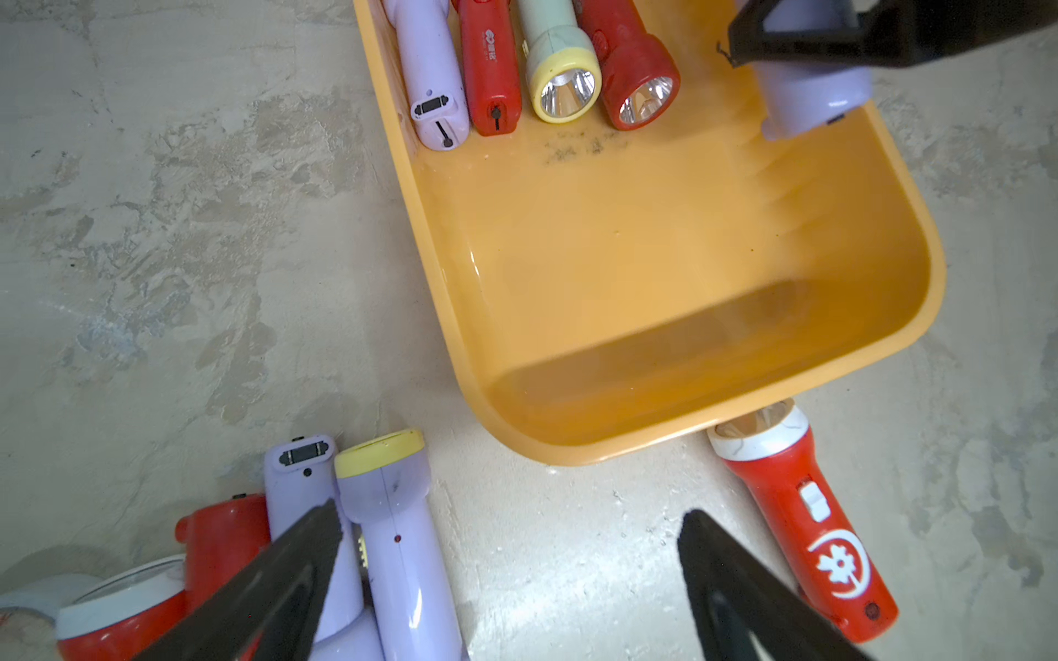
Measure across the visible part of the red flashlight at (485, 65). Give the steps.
True size ≈ 3.3 cm
Edges: (464, 69), (516, 61)
Apparent size = √((516 - 464)² + (69 - 61)²) = 53 px
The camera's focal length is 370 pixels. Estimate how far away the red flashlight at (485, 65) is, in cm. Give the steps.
Distance from the camera = focal length × true size / apparent size = 370 × 3.3 / 53 = 23.0 cm
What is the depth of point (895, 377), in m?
0.239
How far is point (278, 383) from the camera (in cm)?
22.3
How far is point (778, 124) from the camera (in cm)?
17.9
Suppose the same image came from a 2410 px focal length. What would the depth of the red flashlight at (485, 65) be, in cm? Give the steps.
Distance from the camera = focal length × true size / apparent size = 2410 × 3.3 / 53 = 150.1 cm
